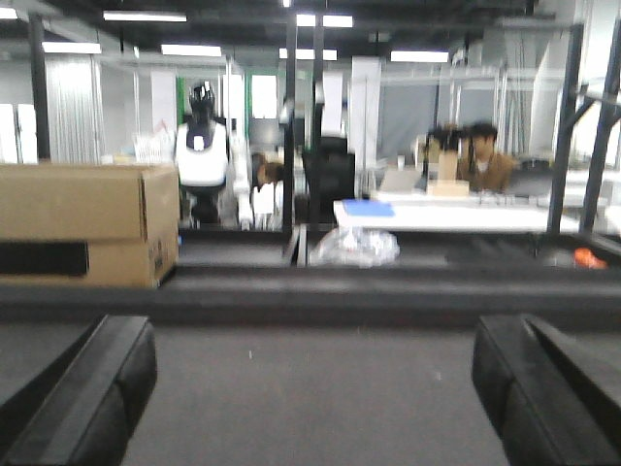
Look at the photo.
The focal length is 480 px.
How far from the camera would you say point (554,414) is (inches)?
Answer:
~3.0 in.
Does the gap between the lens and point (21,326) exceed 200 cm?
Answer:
No.
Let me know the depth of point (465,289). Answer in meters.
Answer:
~0.909 m.
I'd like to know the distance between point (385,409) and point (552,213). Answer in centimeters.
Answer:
~155.2 cm.
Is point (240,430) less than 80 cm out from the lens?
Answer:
Yes.
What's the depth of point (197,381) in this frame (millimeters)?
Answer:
~717 mm.
